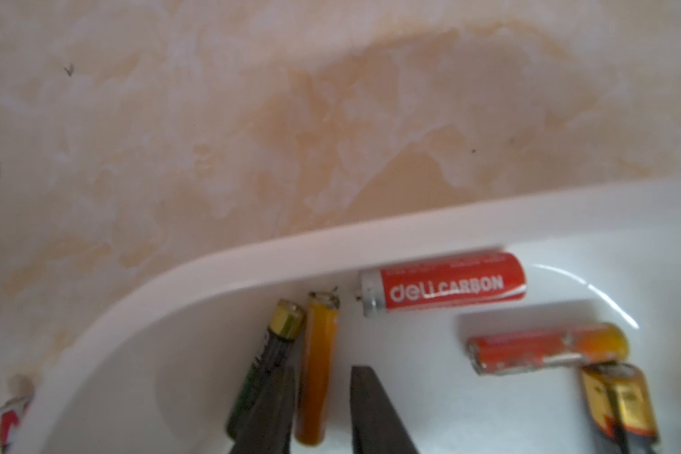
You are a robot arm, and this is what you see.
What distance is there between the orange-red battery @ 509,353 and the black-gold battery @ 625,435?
about 3.6 cm
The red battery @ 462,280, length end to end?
about 5.0 cm
